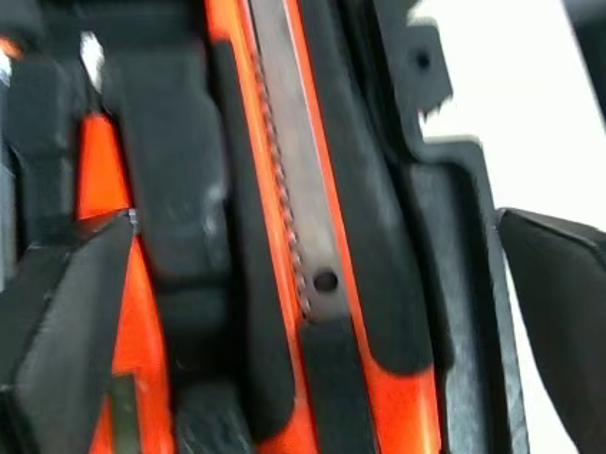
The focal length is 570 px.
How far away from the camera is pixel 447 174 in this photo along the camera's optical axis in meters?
0.120

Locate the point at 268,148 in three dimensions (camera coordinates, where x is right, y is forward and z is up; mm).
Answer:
(-7, 119, 17)

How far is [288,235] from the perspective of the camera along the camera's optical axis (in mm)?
119

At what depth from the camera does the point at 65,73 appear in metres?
0.111

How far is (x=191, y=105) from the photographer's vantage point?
4.50 inches

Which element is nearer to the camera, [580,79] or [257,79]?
[257,79]

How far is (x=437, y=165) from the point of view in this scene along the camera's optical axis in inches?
4.71

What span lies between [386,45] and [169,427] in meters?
0.089

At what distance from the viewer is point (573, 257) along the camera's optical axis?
0.082m

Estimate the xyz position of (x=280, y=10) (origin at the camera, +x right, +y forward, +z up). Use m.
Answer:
(-0.005, 0.123, 0.048)

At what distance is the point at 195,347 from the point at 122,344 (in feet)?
0.055

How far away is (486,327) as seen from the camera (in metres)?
0.117

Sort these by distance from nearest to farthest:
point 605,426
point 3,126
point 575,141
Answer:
1. point 605,426
2. point 3,126
3. point 575,141

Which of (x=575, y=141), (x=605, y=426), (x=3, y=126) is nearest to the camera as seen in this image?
(x=605, y=426)

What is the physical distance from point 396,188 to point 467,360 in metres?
0.038

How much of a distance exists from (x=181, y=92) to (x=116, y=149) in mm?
18

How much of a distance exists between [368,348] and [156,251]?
4.7 cm

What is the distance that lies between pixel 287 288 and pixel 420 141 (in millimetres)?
41

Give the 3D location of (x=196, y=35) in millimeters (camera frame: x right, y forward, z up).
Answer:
(-25, 129, 45)

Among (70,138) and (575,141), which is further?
(575,141)

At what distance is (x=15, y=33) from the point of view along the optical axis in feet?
0.362

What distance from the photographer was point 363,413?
11.5cm
